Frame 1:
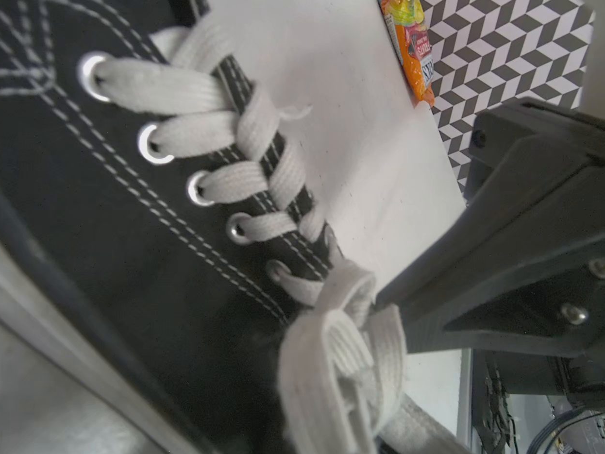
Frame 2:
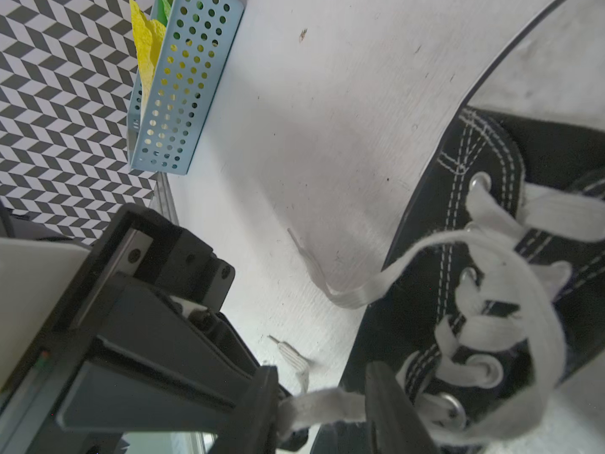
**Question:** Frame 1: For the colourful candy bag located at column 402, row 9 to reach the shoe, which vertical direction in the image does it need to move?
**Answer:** Down

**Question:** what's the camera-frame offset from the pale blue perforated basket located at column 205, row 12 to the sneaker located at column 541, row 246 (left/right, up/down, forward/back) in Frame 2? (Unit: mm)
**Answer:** Right by 187 millimetres; down by 238 millimetres; back by 266 millimetres

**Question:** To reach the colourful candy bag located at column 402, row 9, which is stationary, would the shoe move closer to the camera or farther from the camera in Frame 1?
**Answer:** Farther

